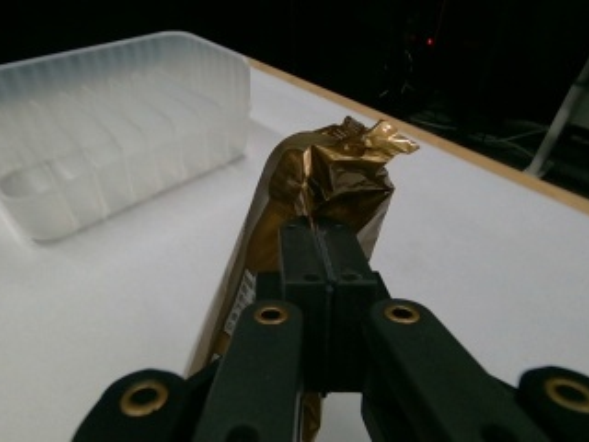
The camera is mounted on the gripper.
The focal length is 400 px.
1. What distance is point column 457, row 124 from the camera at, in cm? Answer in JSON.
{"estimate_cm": 194.1}
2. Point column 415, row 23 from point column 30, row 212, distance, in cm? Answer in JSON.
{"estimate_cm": 185.7}
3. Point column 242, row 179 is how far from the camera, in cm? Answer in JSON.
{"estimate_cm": 37.8}
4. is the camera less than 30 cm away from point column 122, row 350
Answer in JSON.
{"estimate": true}
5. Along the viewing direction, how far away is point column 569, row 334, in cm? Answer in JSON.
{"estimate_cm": 27.5}
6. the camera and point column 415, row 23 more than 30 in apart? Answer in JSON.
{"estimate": true}
